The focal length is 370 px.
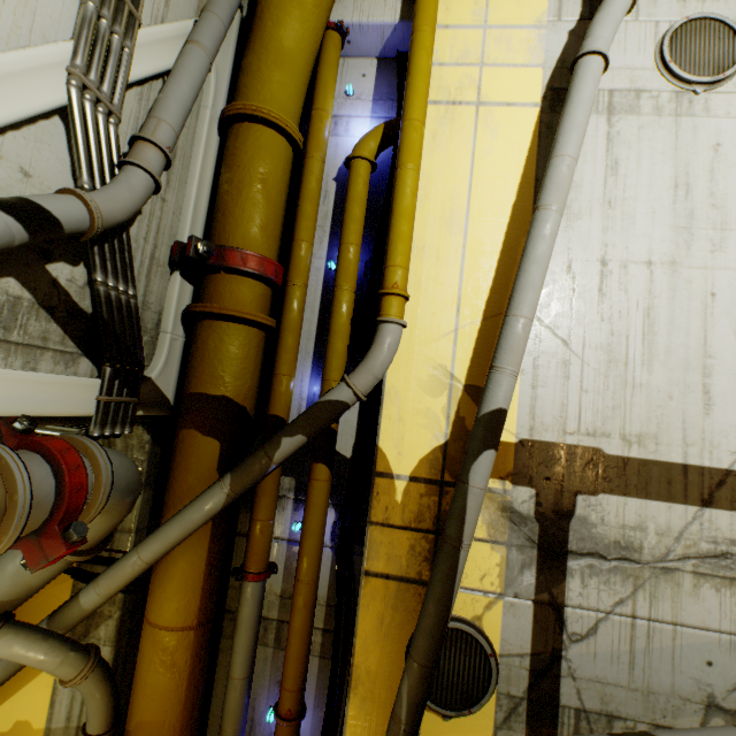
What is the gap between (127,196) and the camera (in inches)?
107

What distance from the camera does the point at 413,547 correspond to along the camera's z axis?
354 centimetres

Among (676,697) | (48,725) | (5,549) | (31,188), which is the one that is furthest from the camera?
(48,725)

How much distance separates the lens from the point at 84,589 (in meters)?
3.44

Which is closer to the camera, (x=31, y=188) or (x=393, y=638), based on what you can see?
(x=31, y=188)

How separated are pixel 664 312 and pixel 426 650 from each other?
3757 mm

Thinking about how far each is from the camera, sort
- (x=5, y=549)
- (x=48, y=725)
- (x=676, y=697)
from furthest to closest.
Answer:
(x=48, y=725) > (x=676, y=697) > (x=5, y=549)

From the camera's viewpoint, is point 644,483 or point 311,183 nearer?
point 644,483

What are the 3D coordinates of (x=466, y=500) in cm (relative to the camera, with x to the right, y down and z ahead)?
(82, 111, 307)

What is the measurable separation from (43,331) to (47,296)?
25cm

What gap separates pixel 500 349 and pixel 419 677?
110 inches

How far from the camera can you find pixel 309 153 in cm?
418

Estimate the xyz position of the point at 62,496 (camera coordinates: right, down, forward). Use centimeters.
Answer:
(-179, 75, 215)

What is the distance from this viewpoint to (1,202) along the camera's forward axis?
6.45ft

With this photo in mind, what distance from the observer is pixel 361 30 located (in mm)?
4391

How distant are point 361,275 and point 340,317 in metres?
0.76

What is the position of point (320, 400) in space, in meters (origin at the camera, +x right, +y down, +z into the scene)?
(-0.44, 0.30, 3.42)

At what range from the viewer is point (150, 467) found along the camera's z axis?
3979 millimetres

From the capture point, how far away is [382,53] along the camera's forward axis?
15.2ft

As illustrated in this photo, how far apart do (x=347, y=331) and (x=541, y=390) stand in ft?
6.67

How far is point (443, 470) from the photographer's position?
11.8 feet

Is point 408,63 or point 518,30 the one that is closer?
point 408,63

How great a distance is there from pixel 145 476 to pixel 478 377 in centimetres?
364
